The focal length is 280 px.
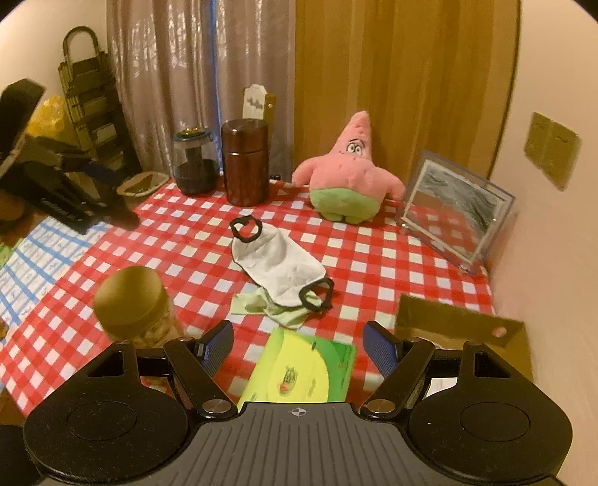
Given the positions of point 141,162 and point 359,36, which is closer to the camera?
point 359,36

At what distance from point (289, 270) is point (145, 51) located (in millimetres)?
1989

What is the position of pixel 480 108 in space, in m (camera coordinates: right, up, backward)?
(0.406, 0.333, -0.459)

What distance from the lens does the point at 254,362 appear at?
355 mm

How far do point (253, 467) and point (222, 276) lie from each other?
1.512 feet

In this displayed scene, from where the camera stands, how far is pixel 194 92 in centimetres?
145.6

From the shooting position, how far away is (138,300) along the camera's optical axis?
0.267 meters

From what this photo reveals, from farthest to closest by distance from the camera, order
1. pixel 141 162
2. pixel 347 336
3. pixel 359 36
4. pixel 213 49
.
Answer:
pixel 141 162 → pixel 213 49 → pixel 359 36 → pixel 347 336

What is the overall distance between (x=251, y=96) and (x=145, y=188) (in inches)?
47.72

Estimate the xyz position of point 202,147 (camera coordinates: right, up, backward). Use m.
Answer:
(-0.245, 0.281, -0.645)

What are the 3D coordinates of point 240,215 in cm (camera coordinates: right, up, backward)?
(-13.1, 9.7, -62.8)

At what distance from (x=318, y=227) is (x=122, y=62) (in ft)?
7.122

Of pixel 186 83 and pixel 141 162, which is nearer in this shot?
pixel 186 83

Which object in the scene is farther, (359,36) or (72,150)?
(359,36)

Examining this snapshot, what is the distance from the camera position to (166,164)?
6.265ft

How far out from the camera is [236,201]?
25.64 inches

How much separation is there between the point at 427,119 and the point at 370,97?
138 millimetres

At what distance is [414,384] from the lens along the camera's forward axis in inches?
2.67

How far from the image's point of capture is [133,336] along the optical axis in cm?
25.5

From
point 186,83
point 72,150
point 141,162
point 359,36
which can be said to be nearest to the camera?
point 72,150

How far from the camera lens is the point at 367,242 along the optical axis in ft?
1.809

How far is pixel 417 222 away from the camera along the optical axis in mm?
552

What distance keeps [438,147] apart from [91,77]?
7.918ft
